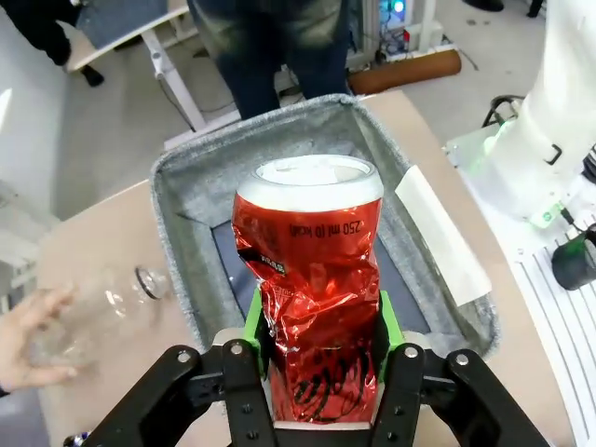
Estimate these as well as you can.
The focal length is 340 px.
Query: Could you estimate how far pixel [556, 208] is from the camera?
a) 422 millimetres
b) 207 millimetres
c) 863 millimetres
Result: a) 422 millimetres
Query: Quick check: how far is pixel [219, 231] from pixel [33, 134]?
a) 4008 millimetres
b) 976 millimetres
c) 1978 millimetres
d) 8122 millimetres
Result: c) 1978 millimetres
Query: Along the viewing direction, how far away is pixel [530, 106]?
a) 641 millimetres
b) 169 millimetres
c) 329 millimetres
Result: c) 329 millimetres
